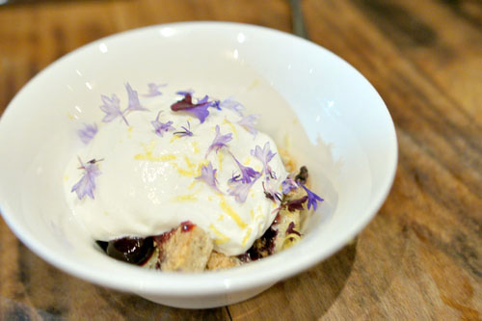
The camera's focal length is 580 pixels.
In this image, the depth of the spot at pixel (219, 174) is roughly 21.6cm.
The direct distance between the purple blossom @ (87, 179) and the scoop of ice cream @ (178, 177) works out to 3.5cm.
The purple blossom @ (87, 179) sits 21.7cm from the camera.
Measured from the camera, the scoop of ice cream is 21.2cm away.
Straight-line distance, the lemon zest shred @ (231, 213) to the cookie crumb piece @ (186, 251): 2.3cm.
